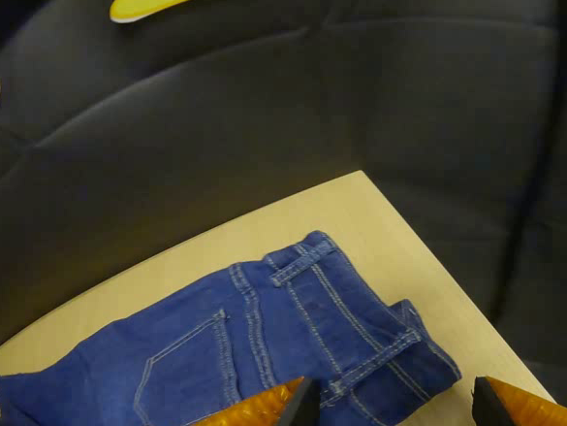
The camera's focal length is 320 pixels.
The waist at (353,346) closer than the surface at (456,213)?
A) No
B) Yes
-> B
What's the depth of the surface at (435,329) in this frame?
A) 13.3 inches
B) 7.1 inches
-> B
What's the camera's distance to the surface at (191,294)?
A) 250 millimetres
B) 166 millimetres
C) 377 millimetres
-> A
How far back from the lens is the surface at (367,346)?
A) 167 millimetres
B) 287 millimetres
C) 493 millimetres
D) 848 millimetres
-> A
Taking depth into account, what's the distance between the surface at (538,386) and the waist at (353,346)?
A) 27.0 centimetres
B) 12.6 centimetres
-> B
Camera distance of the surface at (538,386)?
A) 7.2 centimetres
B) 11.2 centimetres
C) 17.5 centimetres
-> B
